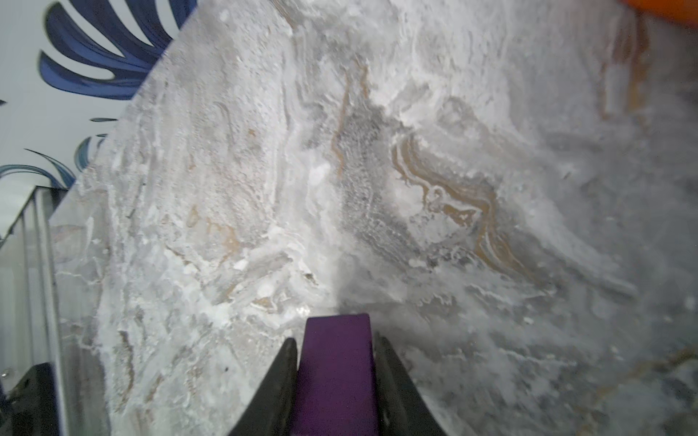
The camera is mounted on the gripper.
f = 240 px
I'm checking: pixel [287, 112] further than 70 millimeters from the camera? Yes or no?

Yes.

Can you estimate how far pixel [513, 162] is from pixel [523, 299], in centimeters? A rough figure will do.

It comes to 5 centimeters.

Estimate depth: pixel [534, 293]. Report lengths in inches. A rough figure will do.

Maybe 4 inches.

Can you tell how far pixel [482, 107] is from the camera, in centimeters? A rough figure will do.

It's roughly 11 centimeters from the lens.

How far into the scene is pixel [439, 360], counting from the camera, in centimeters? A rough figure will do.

I'd estimate 10 centimeters.

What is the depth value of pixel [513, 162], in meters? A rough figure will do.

About 0.10 meters from the camera.

